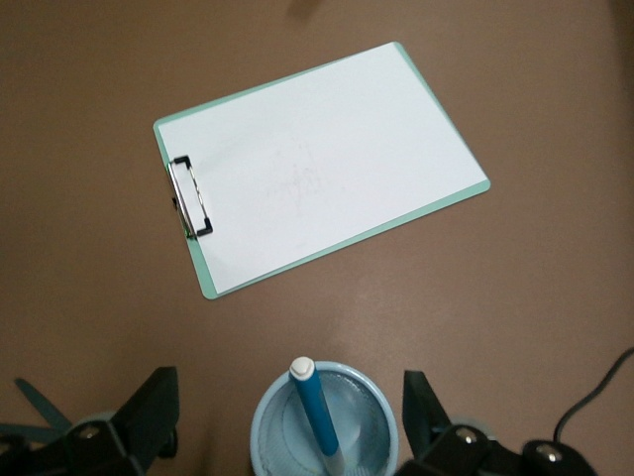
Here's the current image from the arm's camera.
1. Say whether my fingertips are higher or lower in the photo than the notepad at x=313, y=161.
In the photo, the fingertips appear lower than the notepad at x=313, y=161.
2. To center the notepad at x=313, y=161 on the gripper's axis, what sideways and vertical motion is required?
To center the notepad at x=313, y=161 on the tool axis, the gripper moves 0.7 cm to the right and 11.4 cm up.
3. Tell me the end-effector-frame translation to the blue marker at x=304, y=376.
It's 0.3 cm to the right, 2.6 cm down and 5.6 cm forward in the gripper's frame.
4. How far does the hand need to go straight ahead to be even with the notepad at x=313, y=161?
26.1 cm from the fingertips.
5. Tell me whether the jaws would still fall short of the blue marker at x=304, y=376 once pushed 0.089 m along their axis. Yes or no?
no
